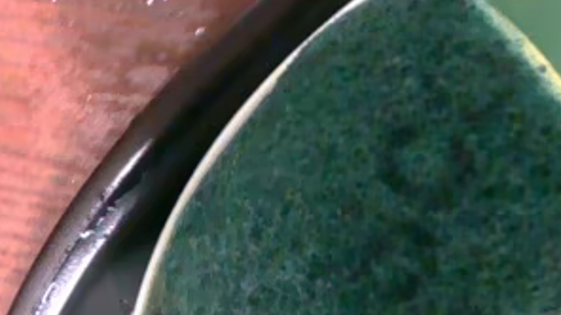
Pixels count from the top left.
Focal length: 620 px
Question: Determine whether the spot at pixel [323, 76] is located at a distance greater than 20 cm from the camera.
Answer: No

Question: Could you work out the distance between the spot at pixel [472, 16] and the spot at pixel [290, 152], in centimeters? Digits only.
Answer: 2.7

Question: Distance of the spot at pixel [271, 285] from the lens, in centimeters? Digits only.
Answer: 7.2

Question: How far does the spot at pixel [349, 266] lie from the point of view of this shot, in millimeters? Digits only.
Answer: 72

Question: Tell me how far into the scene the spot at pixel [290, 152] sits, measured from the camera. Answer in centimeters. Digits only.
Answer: 7.4

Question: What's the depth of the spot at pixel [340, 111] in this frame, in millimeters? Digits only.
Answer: 74

